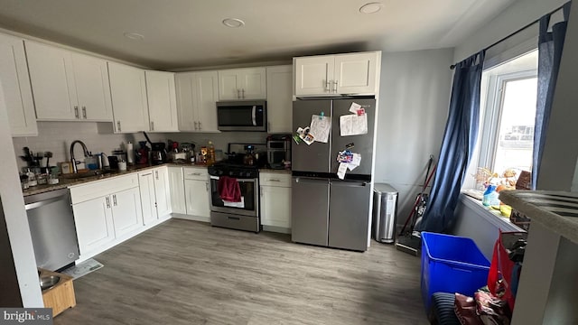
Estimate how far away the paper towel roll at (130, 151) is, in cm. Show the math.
Endpoints: (129, 141), (131, 164)
Physical span: about 34.6 cm
Span in pixels = sqrt((131 - 129)^2 + (164 - 141)^2) = 23 px
Focal length: about 230 px
Distance from the camera = focal length * physical span / span in pixels = 230 * 34.6 / 23 = 346.0 cm
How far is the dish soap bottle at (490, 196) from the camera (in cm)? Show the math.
Endpoints: (490, 184), (490, 206)
Physical span: about 21.0 cm
Span in pixels = 206 - 184 = 22 px
Distance from the camera = focal length * physical span / span in pixels = 230 * 21.0 / 22 = 219.5 cm
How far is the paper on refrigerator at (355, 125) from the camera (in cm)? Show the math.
Endpoints: (339, 125), (367, 125)
Physical span: about 31.9 cm
Span in pixels = 367 - 339 = 28 px
Distance from the camera = focal length * physical span / span in pixels = 230 * 31.9 / 28 = 262.0 cm
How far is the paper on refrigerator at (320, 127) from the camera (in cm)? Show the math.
Endpoints: (320, 115), (320, 142)
Physical span: about 32.1 cm
Span in pixels = 142 - 115 = 27 px
Distance from the camera = focal length * physical span / span in pixels = 230 * 32.1 / 27 = 273.4 cm
